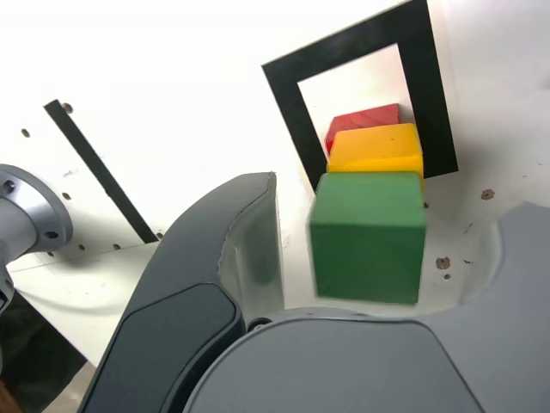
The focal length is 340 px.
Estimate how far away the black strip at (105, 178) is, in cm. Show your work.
Real size: about 15.0 cm
Opposite edges: (50, 103), (152, 242)
Size in the image = sqrt((152 - 50)^2 + (242 - 103)^2) = 172 px
Distance = focal length * real size / size in the image = 340 * 15.0 / 172 = 29.7 cm
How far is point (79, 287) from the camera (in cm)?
42.5
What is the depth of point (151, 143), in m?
0.270
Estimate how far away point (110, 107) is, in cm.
26.1
